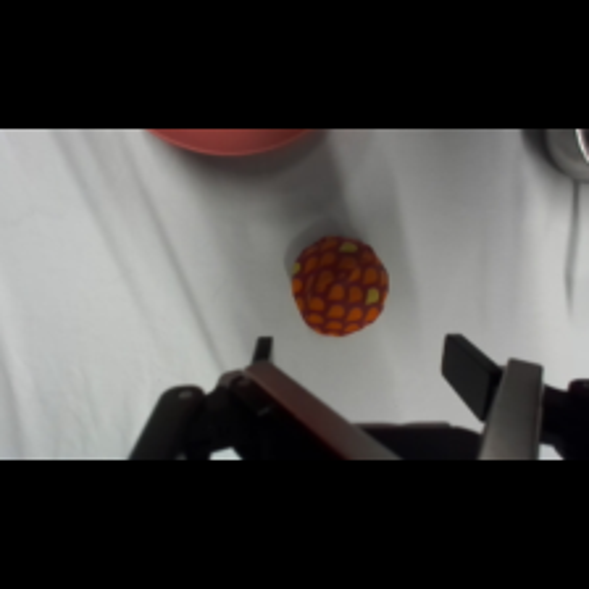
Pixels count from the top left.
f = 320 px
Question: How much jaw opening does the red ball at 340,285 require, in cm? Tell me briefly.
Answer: The width across the red ball at 340,285 works out to 6.8 centimetres.

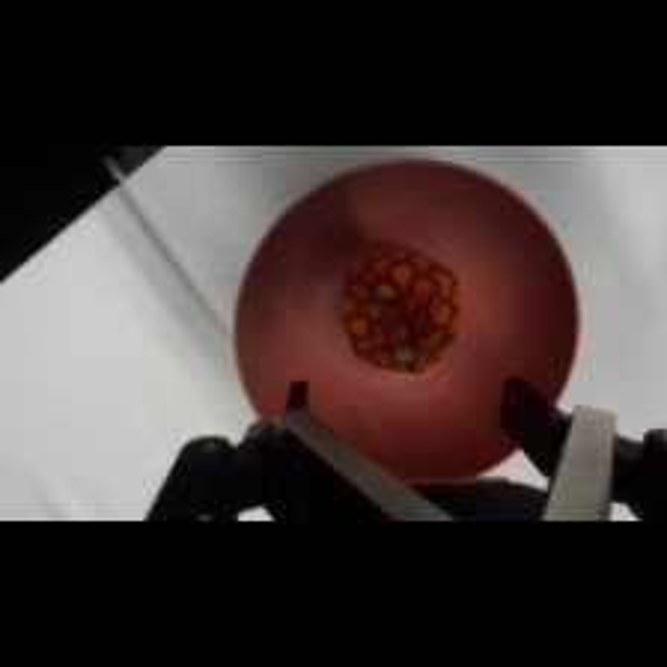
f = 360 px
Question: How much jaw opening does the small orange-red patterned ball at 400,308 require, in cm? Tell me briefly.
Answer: The width across the small orange-red patterned ball at 400,308 works out to 7.2 centimetres.

